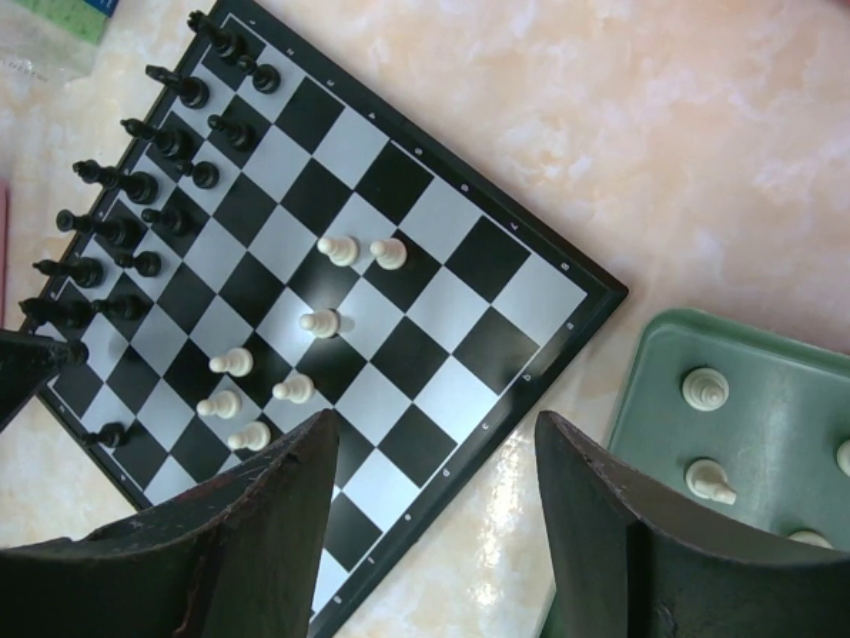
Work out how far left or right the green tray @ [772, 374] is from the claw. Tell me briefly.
Roughly 14.9 centimeters to the right for the green tray @ [772, 374].

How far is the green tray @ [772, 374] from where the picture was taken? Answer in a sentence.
It's 25.0 centimeters away.

